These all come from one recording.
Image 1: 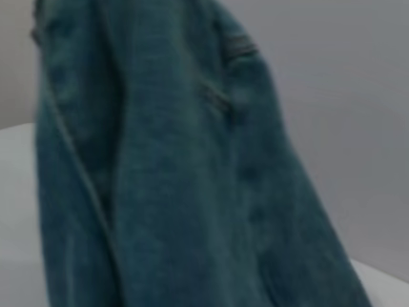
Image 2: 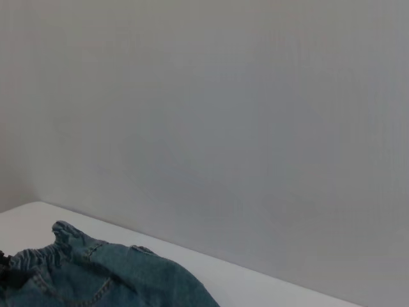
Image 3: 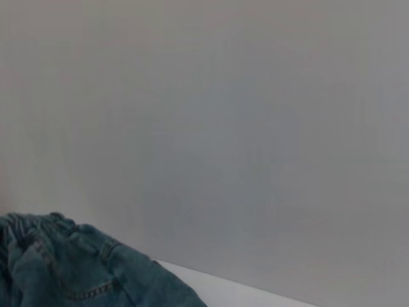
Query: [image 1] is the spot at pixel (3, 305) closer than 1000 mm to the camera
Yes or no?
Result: Yes
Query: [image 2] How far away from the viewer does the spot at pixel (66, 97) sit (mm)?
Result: 643 mm
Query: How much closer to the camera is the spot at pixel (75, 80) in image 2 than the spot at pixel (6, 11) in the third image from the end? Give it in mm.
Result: 151 mm
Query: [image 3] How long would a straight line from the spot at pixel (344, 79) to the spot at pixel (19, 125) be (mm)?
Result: 573 mm
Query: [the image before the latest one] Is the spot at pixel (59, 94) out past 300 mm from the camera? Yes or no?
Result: Yes
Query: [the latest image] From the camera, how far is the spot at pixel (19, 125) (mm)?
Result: 693 mm
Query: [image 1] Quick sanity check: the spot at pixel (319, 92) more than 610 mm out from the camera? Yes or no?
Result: No
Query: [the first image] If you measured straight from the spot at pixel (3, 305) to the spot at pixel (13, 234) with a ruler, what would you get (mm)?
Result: 107 mm
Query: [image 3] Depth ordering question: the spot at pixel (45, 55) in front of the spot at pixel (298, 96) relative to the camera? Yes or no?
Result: No
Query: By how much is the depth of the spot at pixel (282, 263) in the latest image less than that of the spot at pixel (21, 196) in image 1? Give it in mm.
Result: 130 mm
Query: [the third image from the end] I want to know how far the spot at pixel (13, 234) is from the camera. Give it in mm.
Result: 497 mm
